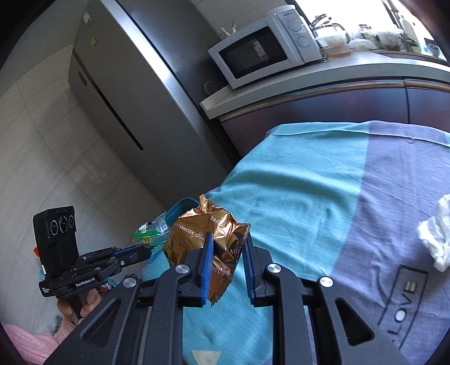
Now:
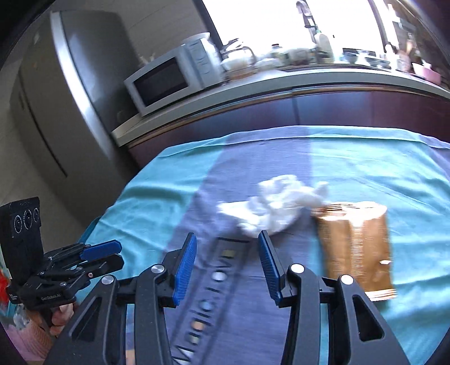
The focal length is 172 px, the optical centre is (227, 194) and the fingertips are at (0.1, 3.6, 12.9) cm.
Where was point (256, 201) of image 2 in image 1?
[434, 222]
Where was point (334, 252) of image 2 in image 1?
out of view
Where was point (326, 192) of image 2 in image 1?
out of view
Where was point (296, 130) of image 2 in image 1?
[436, 135]
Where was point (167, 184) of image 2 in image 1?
[308, 174]
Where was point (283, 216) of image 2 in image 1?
out of view
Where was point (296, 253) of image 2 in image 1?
out of view
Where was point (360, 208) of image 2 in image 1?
out of view
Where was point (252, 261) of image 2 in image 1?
[429, 296]
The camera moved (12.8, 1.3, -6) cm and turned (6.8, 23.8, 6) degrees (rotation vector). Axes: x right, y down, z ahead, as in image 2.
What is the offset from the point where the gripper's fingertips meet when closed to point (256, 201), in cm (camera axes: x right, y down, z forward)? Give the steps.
In image 1: (434, 222)
Lens distortion: too large to triangulate
Estimated depth ≈ 19.6 cm
Right of the camera = (x - centre x) * depth / focal length = (256 - 227) * 19.6 / 172 = 3.3 cm
Down from the camera = (y - centre y) * depth / focal length = (201 - 194) * 19.6 / 172 = 0.8 cm
Offset = (right, down, depth) - fingertips = (3.3, 0.8, 19.6) - (0.1, 3.6, 12.9) = (3.2, -2.8, 6.7) cm
Would the fingertips close on that exact spot? no
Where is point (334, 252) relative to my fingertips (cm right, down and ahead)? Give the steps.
In image 1: out of view, so can't triangulate
Estimated depth ≈ 12.7 cm
Right of the camera ≈ 9.6 cm
Down from the camera ≈ 5.3 cm
Offset = (right, down, depth) - fingertips = (9.6, 5.3, 12.7) - (0.1, 3.6, 12.9) = (9.5, 1.7, -0.2) cm
Would the fingertips close on that exact spot? no
